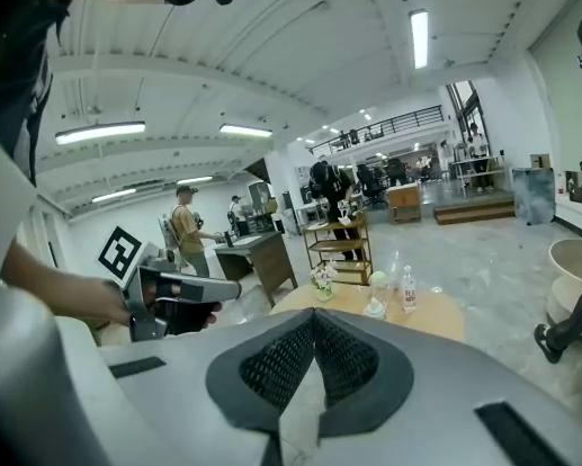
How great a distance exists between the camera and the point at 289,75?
190.8 centimetres

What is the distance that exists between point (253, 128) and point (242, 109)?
1.300 feet

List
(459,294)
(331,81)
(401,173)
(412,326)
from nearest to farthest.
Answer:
(412,326), (459,294), (331,81), (401,173)

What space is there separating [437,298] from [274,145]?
15.932ft

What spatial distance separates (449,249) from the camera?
1.54m

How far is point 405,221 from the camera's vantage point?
300.8 centimetres

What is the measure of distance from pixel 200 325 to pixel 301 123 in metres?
4.33

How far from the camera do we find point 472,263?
1.13 m

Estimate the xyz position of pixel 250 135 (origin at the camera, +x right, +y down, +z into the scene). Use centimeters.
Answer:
(-101.5, -229.2, 369.3)

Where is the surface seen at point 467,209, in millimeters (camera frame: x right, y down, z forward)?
(3092, -387, 2025)

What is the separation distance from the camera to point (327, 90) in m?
2.39

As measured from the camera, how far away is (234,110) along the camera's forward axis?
252.6cm

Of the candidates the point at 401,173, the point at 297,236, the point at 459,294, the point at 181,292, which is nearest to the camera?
the point at 181,292

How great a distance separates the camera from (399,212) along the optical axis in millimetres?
3028

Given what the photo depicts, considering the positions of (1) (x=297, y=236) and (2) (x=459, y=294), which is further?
(1) (x=297, y=236)

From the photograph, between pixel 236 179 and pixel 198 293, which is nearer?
pixel 198 293

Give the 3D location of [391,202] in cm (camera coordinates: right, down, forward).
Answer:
(195.7, -60.8, 293.4)

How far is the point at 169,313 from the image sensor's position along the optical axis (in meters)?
0.19

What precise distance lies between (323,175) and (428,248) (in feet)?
5.46

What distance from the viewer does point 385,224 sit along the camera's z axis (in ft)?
10.65

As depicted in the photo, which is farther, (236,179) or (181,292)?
(236,179)

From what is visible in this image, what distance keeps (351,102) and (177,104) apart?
3.24 metres

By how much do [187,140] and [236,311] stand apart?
3.25 meters
